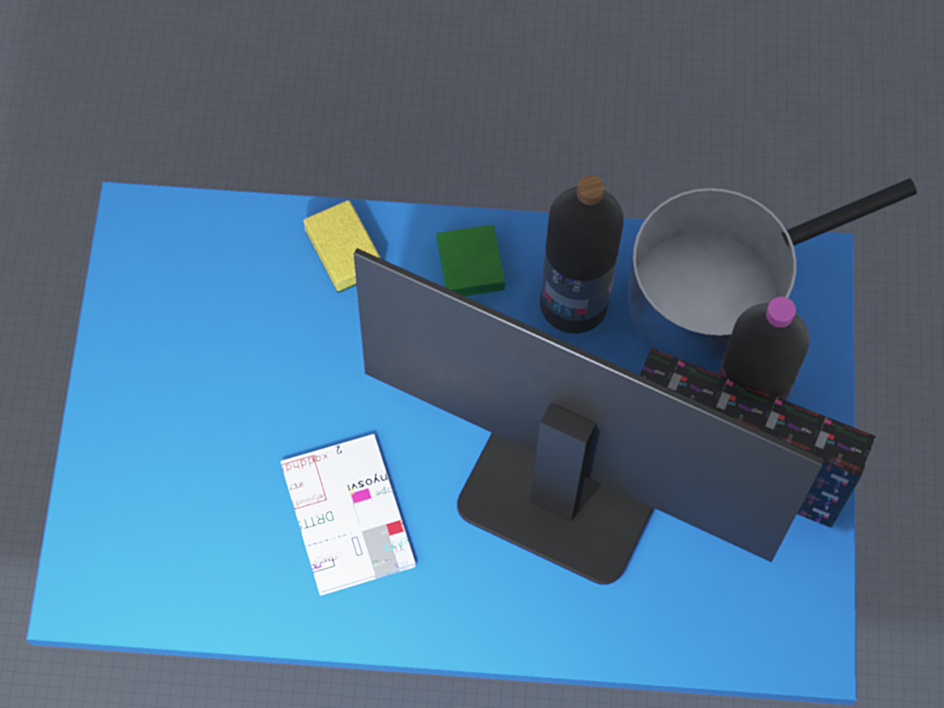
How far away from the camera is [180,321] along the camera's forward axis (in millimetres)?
2474

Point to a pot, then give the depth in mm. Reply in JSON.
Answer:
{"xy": [720, 265], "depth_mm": 2510}

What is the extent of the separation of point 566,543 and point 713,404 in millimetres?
263

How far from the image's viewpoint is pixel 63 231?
11.391 feet

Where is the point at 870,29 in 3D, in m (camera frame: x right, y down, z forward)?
(0.749, -0.610, 3.663)

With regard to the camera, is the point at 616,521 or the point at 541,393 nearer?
the point at 541,393

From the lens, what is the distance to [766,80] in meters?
3.615

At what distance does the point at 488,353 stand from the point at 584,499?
1.151 feet

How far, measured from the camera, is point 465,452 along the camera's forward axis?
2.409m

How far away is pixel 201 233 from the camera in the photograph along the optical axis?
2523 millimetres

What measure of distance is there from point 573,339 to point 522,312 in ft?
0.245

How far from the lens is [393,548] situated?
92.22 inches

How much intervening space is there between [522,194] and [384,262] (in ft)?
4.946

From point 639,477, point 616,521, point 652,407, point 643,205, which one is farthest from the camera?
point 643,205

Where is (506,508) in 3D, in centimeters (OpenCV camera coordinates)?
(4.2, 18.8, 237.0)

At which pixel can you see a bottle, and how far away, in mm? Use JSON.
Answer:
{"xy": [581, 256], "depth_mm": 2272}

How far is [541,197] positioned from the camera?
3.512m

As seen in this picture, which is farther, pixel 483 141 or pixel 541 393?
pixel 483 141

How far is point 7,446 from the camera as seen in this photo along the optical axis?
10.859 feet
